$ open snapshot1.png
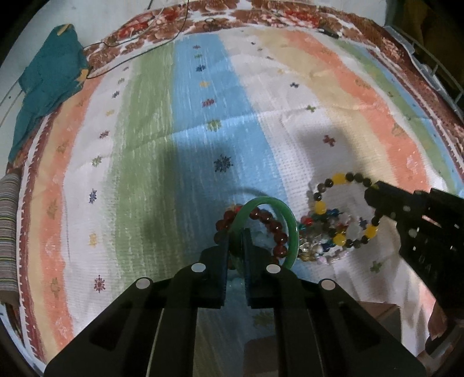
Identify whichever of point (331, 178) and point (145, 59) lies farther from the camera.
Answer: point (145, 59)
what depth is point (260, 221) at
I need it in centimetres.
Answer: approx. 17.8 centimetres
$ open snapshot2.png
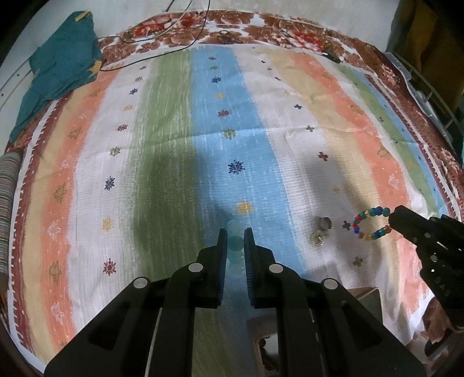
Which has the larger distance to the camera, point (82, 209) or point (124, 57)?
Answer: point (124, 57)
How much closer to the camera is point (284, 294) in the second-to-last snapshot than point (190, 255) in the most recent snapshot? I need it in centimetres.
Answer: 12.9 centimetres
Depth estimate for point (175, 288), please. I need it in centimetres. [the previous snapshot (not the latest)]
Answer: approx. 6.2 centimetres
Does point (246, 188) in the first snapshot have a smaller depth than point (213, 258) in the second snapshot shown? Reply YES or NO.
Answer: NO
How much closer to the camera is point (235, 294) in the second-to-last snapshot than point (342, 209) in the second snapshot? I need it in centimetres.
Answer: 7.5 centimetres
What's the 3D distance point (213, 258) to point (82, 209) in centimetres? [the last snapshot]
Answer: approx. 24.1 centimetres
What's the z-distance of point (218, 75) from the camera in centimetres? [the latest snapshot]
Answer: approx. 33.9 centimetres
